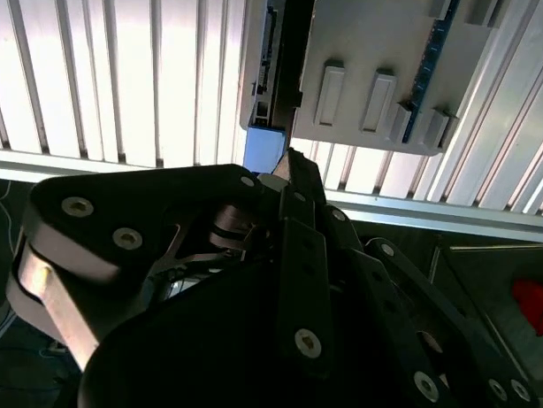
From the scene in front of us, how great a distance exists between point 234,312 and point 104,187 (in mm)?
43

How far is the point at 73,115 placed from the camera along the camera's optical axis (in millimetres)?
341

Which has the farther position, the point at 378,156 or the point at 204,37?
the point at 378,156

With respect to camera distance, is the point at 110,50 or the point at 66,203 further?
the point at 110,50

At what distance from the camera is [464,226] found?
41.1cm

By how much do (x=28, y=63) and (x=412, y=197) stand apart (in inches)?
16.12

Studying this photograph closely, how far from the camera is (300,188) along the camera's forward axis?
0.440 ft

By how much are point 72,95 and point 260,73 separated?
0.24 metres

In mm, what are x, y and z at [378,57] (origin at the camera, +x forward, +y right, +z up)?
(304, 95, 128)

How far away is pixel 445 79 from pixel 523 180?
0.16 metres

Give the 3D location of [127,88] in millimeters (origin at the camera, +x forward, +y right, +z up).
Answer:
(330, -137, 109)

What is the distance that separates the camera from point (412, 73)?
1.024ft

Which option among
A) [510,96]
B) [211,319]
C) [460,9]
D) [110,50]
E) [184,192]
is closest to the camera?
[211,319]

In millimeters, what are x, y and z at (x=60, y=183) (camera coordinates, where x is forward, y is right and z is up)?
(78, -48, 5)

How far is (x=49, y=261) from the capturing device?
73mm

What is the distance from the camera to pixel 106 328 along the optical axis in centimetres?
6.8

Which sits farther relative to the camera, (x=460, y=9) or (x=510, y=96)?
(x=510, y=96)

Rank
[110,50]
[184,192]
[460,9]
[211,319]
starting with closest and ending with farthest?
[211,319]
[184,192]
[460,9]
[110,50]

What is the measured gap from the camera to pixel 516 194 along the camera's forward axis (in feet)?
1.29

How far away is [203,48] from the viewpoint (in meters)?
0.31

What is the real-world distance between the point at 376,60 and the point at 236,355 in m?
0.30

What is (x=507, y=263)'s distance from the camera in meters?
1.31

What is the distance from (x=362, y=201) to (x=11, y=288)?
1.160 ft
